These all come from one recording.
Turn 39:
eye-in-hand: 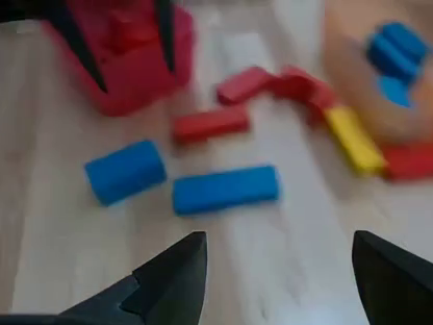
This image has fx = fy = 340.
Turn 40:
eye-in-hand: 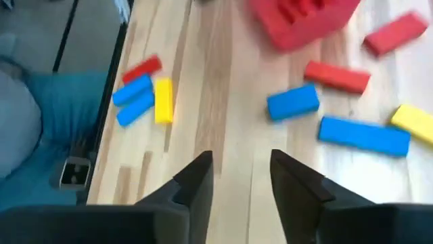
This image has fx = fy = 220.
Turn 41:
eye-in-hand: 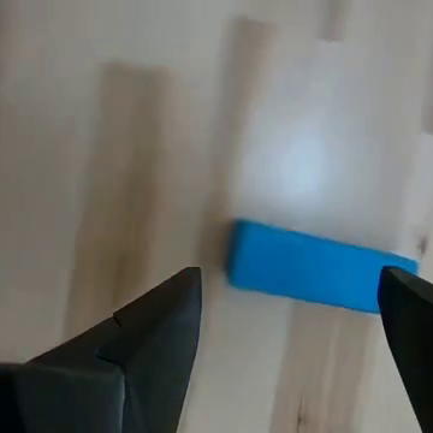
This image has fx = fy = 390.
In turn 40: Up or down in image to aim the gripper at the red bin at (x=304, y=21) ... Up
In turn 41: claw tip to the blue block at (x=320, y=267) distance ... 47 mm
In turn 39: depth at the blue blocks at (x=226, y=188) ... 287 mm
